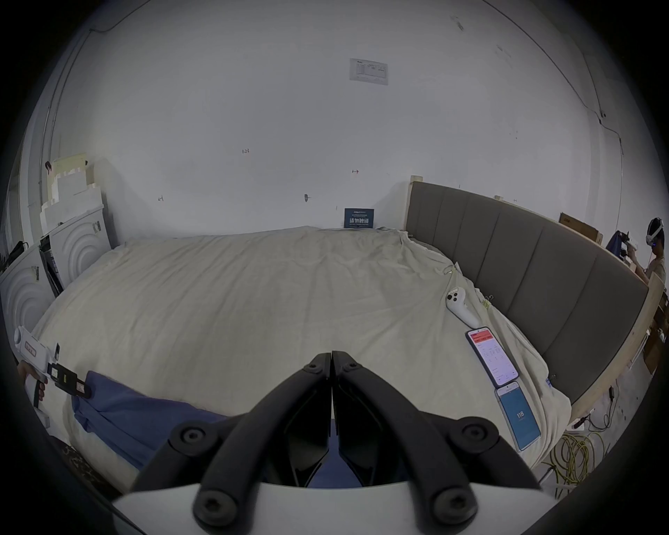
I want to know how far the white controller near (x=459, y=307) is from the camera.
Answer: 44.4 cm.
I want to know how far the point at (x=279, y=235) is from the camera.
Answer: 97.5 cm.
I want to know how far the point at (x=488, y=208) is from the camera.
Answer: 47.2 cm.
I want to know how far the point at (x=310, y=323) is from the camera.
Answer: 44.2 cm.
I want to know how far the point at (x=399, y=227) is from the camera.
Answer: 120.8 cm.
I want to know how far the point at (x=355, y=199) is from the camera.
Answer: 109.7 cm.
